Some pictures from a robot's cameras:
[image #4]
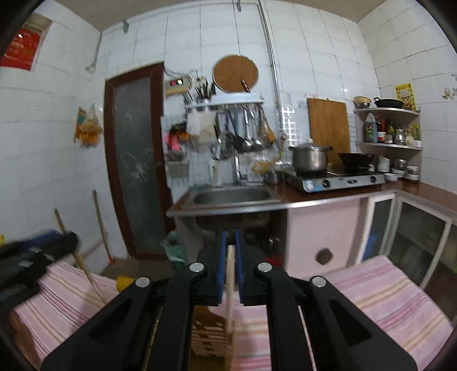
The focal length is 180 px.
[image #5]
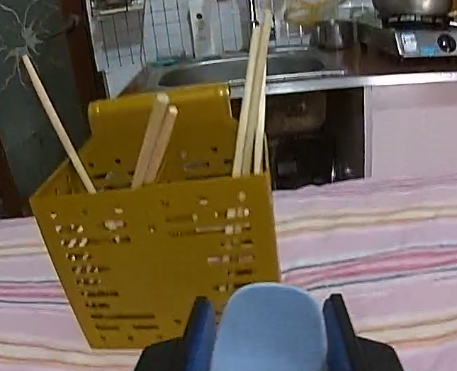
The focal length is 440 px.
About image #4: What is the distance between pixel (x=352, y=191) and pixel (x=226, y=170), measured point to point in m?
0.92 metres
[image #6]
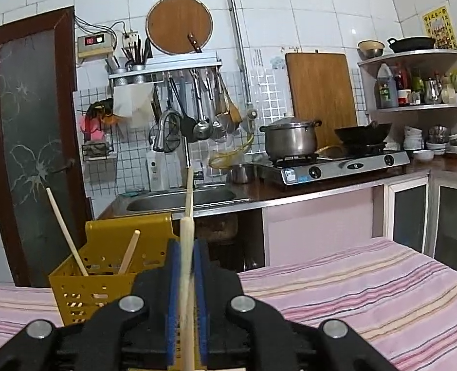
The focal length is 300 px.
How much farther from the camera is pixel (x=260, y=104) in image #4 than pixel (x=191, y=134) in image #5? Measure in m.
0.92 metres
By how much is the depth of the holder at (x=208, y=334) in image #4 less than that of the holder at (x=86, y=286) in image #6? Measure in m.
0.12 metres
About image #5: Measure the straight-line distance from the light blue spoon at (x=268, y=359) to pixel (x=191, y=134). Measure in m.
0.23 metres
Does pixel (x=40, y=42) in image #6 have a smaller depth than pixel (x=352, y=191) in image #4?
no
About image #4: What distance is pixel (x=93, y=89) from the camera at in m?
1.20 metres
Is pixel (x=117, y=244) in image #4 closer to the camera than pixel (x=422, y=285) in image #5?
no
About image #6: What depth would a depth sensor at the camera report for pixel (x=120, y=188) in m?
1.55 metres
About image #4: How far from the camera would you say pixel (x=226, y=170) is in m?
1.35 metres
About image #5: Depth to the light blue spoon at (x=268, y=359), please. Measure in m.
0.10 metres
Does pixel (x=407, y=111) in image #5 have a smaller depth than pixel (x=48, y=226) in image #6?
yes
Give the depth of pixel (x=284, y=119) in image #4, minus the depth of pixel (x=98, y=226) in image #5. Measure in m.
1.03 metres
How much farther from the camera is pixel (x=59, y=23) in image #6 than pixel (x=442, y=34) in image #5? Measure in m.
0.35 metres
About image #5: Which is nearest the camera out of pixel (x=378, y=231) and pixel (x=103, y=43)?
pixel (x=378, y=231)
